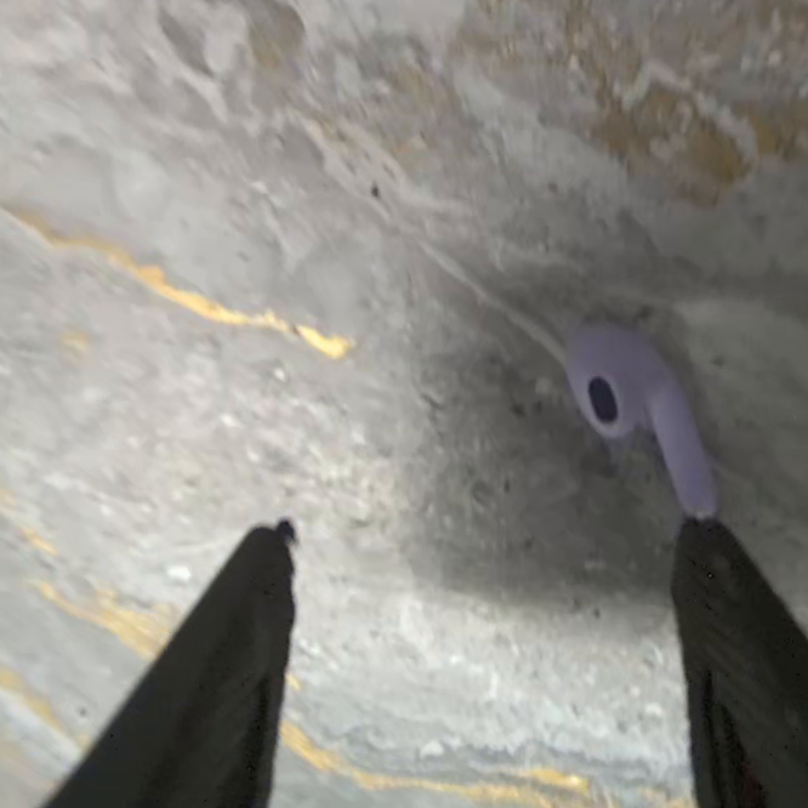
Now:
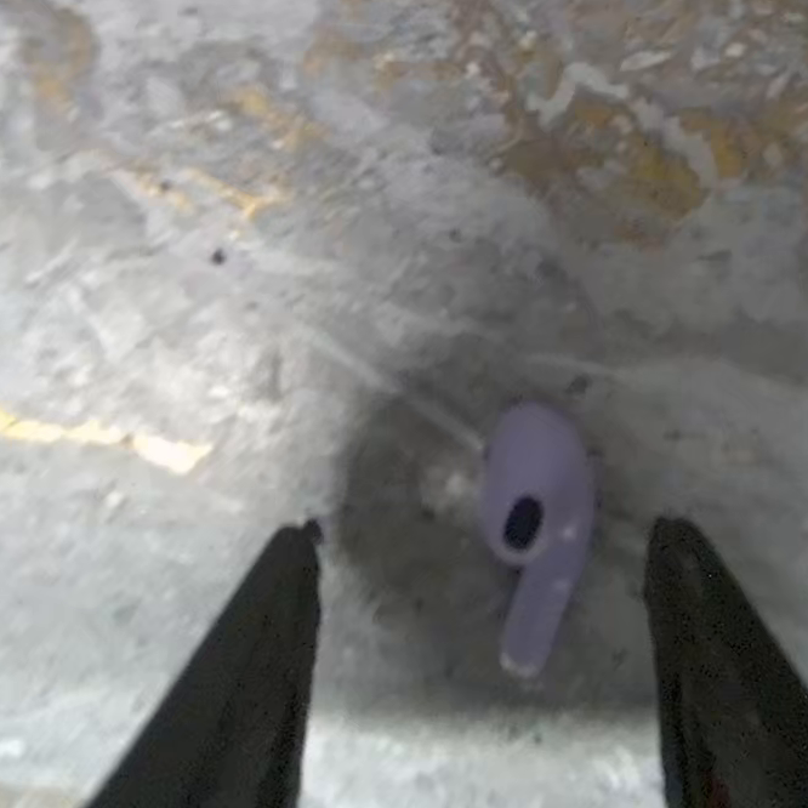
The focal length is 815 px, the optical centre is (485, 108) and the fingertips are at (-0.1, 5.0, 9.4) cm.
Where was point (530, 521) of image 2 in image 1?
[610, 406]
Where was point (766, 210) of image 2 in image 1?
[797, 183]
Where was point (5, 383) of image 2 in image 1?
[210, 277]
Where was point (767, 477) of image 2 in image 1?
[794, 403]
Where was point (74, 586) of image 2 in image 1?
[244, 442]
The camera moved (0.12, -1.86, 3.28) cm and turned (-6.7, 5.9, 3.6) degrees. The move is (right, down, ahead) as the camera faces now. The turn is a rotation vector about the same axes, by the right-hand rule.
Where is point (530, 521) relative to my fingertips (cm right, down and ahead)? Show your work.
In image 1: (610, 406)
Lens distortion: small
With the camera's turn undone = (610, 406) rotated by (6.7, -5.9, -3.6) degrees = (537, 294)
Shift in y = 294 − 521 = -227 px
Pixels from centre = 294 − 108 = 186 px
Depth = (focal length × move down − pixels from centre × move ahead) ÷ shift = (815 × (-1.86) − 186 × 3.28) ÷ (-227) = (-1515.9 − 610.08) ÷ (-227) = -2125.98 ÷ (-227) = 9.4 cm
Right of the camera ≈ 0.5 cm
Down from the camera ≈ 4.5 cm
From the fingertips = (right, down, depth) − fingertips = (0.5, 4.5, 9.4) − (-0.1, 5.0, 9.4) = (0.6, -0.5, 0.0) cm
Is that point where the fingertips would close? yes
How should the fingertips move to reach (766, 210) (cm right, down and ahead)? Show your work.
In image 1: (797, 183)
Lens distortion: small
With the camera's turn undone = (797, 183) rotated by (6.7, -5.9, -3.6) degrees = (704, 70)
Shift in y = 70 − 210 = -140 px
Pixels from centre = 70 − 108 = -38 px
Depth = (focal length × move down − pixels from centre × move ahead) ÷ shift = (815 × (-1.86) − (-38) × 3.28) ÷ (-140) = (-1515.9 − (-124.64)) ÷ (-140) = -1391.26 ÷ (-140) = 9.9 cm
Right of the camera = (x − centre x) × depth ÷ focal length = (766 − 485) × 9.9 ÷ 815 = 3.4 cm
Down from the camera = (y − centre y) × depth ÷ focal length = (210 − 108) × 9.9 ÷ 815 = 1.2 cm
From the fingertips = (right, down, depth) − fingertips = (3.4, 1.2, 9.9) − (-0.1, 5.0, 9.4) = (3.5, -3.8, 0.5) cm
Is that point where the fingertips would close? no
